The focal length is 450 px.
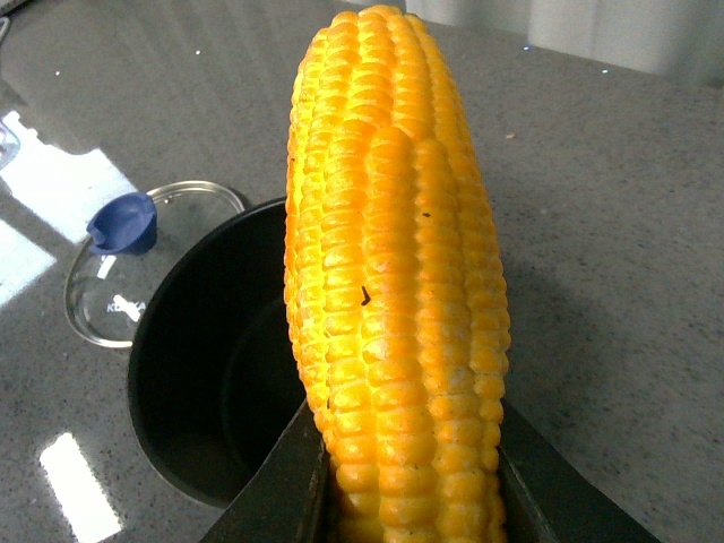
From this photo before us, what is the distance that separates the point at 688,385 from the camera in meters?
0.248

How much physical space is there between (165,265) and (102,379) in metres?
0.102

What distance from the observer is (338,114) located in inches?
3.50

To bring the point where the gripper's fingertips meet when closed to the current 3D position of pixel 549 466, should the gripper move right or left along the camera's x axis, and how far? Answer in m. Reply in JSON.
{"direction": "right", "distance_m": 0.021}

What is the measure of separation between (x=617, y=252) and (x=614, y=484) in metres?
0.150

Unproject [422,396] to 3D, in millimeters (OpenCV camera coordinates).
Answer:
(9, 19, 70)

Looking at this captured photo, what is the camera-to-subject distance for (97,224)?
0.352m

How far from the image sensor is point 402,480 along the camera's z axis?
0.067 meters

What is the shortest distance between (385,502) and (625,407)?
23.3 centimetres

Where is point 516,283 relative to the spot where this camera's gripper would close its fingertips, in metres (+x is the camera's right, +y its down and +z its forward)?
(0.097, -0.018, 0.206)

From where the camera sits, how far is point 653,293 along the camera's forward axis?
28.2cm

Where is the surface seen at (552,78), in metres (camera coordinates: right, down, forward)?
(0.179, -0.186, 0.420)

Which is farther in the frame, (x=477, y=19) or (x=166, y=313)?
(x=477, y=19)

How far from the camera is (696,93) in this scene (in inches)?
14.55

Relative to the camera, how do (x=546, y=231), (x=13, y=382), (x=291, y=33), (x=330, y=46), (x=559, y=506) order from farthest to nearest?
(x=291, y=33), (x=13, y=382), (x=546, y=231), (x=330, y=46), (x=559, y=506)

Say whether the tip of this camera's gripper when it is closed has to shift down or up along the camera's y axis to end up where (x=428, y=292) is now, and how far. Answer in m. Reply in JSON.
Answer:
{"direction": "up", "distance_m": 0.020}

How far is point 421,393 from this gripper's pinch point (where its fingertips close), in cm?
3.1

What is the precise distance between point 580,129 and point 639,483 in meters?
0.275

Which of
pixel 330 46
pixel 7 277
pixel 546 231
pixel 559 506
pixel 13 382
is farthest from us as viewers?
pixel 7 277

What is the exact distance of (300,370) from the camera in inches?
3.24

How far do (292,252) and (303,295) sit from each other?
0.037 ft

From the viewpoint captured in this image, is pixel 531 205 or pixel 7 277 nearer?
pixel 531 205

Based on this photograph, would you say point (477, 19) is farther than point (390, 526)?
Yes

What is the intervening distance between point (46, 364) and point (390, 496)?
383 mm

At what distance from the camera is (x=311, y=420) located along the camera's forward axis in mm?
79

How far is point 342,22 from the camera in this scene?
0.105 meters

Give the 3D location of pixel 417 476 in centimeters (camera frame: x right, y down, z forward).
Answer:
(0.8, 3.0, 6.7)
